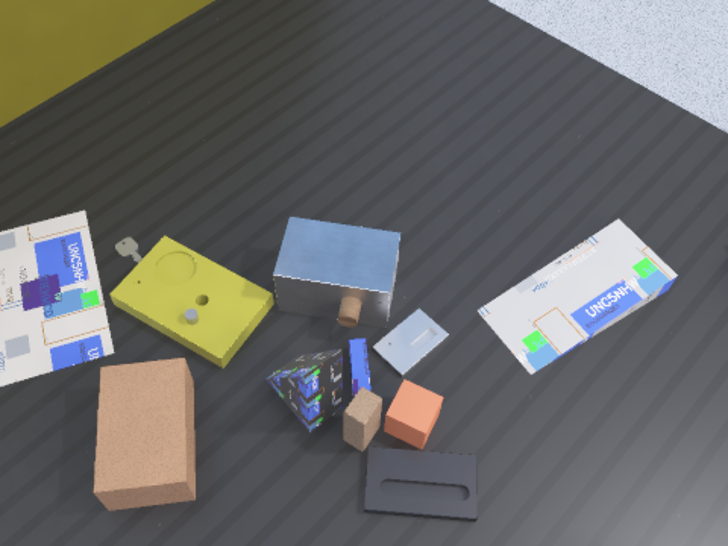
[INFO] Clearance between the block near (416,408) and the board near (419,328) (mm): 21 millimeters
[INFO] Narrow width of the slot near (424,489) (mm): 16 millimeters
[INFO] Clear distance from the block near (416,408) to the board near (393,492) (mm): 5 millimeters
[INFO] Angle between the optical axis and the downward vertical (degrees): 34°
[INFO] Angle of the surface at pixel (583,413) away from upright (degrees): 90°
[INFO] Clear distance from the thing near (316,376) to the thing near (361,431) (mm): 21 millimeters
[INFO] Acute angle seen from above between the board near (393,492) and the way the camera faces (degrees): 88°
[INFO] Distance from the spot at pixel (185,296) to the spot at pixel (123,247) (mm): 119 millimeters
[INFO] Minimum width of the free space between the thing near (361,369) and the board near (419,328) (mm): 7 millimeters
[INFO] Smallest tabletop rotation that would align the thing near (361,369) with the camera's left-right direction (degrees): 85°
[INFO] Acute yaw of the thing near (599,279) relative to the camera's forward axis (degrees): 55°
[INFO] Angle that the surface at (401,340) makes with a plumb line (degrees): 90°
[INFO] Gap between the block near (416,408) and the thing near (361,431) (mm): 6 millimeters
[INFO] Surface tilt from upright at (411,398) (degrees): 90°
